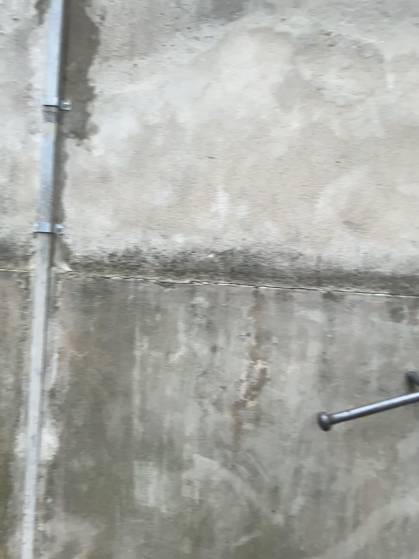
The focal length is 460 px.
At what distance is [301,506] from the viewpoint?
57.6 inches

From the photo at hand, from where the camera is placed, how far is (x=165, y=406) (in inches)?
57.7

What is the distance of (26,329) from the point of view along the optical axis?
1.45 meters

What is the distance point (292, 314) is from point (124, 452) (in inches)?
27.1

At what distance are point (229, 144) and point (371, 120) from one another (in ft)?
1.49

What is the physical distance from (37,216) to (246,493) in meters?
1.10

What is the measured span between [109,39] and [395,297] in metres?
1.21

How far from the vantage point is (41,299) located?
4.80 feet

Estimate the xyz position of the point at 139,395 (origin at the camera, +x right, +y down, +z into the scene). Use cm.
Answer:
(-22, 39, 147)

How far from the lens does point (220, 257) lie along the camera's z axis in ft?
4.82

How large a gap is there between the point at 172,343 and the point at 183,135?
2.16 ft

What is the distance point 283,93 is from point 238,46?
0.21 m

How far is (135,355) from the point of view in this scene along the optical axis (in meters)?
1.46

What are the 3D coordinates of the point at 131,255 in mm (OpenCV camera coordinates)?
(-247, -57, 1473)

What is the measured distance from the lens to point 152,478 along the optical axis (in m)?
1.47

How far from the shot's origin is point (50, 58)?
1463 mm

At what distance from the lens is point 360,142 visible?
1472 millimetres

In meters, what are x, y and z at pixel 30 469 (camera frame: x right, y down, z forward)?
(-0.57, 0.63, 1.48)
